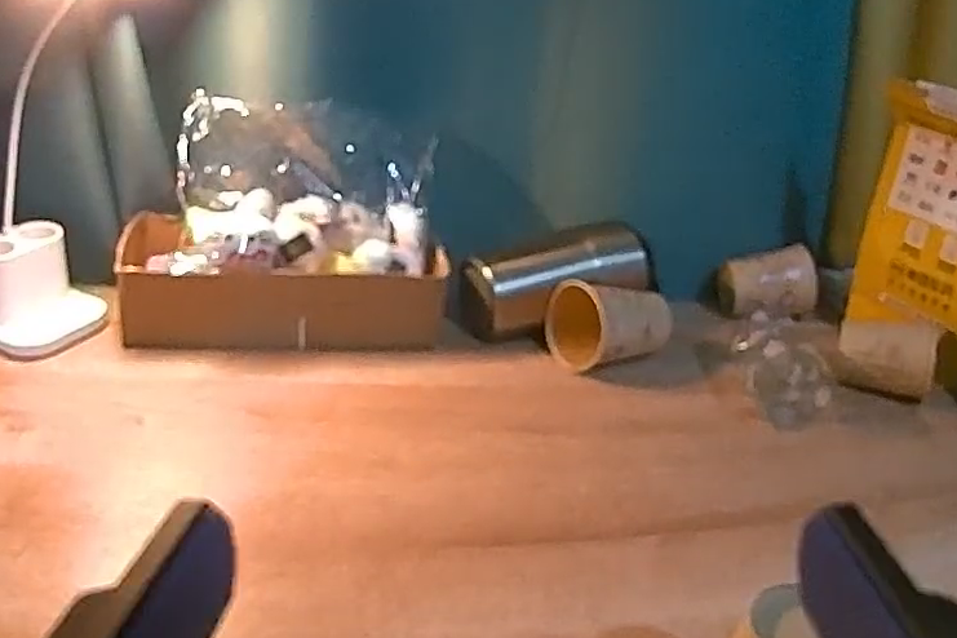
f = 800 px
What is the longest measurement of the cup near [589, 323]? [centimeters]
10.1
Find the true width of the cup near [589, 323]. [centimeters]
6.1
What's the distance from my viewpoint to the cup near [589, 323]? [centimeters]
63.8
The cup near [589, 323] to the desk lamp near [30, 311], how far? [centimeters]
45.5
